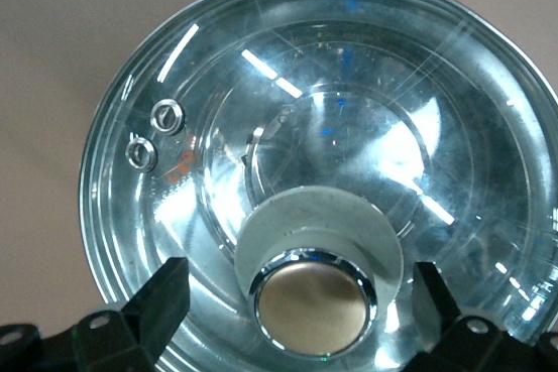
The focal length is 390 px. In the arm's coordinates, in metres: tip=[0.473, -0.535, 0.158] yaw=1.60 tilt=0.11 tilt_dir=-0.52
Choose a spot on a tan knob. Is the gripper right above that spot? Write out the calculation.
Tan knob: at (310, 300)
Where the gripper would land: (301, 283)
Offset right in the picture: about 0.007 m
Offset up in the picture: about 0.011 m (measured in the arm's xy plane; from this camera angle, the point appears below the landing spot)
Picture right, in the arm's axes = (cos(yaw), sin(yaw)) = (cos(1.60), sin(1.60)) = (-0.029, 1.000)
Picture up, in the arm's axes = (-sin(yaw), cos(yaw)) = (-1.000, -0.029)
Move = offset right * picture right + offset up * picture up = 0.007 * (-0.029, 1.000) + 0.011 * (-1.000, -0.029) = (-0.011, 0.007) m
Goal = tip + move = (0.473, -0.535) + (-0.011, 0.007) = (0.462, -0.528) m
Distance to move = sqrt((-0.011)^2 + 0.007^2) = 0.013 m
Lined up (within 0.02 m)? 0.013 < 0.02, so yes
